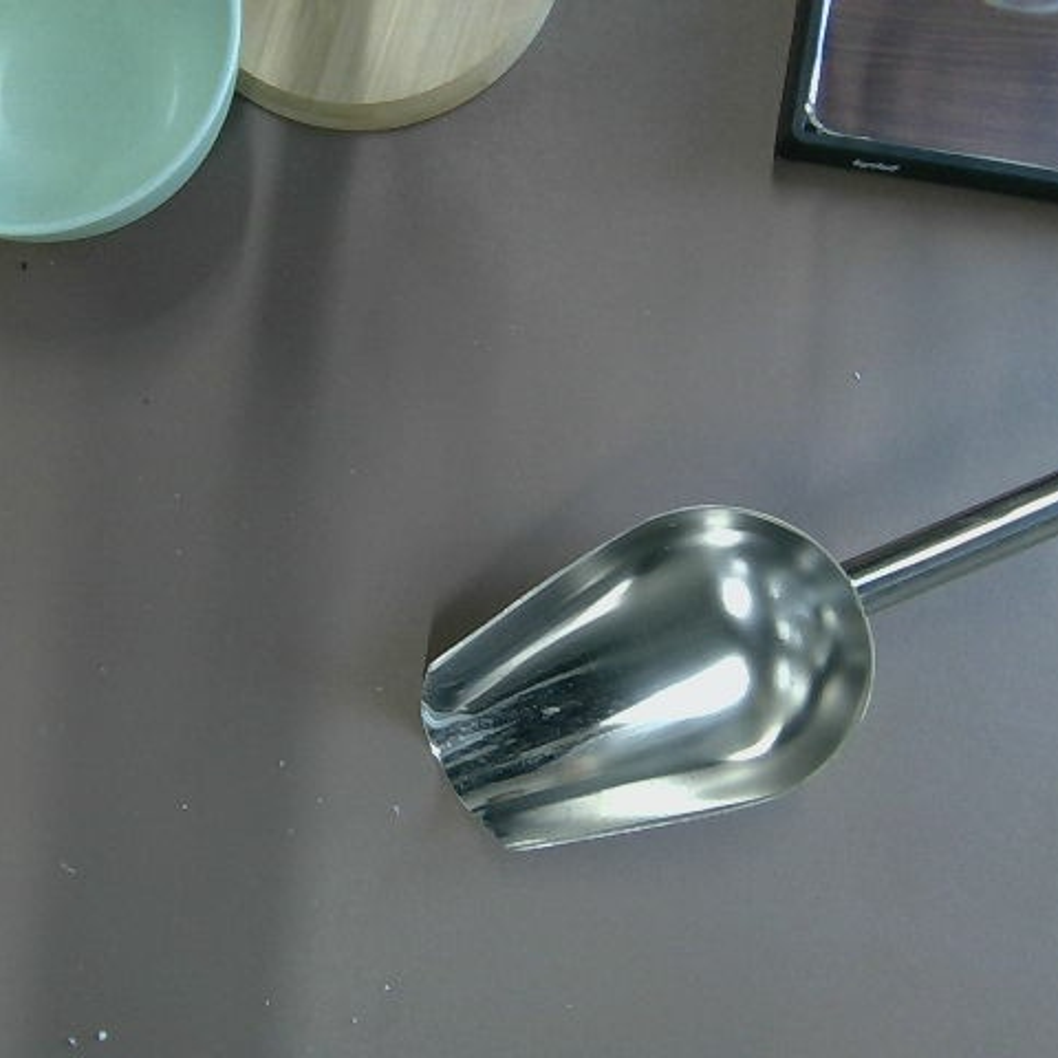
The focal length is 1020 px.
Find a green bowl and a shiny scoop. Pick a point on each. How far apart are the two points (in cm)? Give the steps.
Green bowl: pixel (27, 100), depth ≈ 36.0 cm
Shiny scoop: pixel (653, 673), depth ≈ 34.1 cm
Difference across the image ≈ 29.5 cm
Depth difference = 36.0 − 34.1 = 1.9 cm
Total distance = √(difference across the image² + depth difference²) = √(29.5² + 1.9²) = 29.6 cm
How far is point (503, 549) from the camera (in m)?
0.364
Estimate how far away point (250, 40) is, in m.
0.357
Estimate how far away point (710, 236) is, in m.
0.365
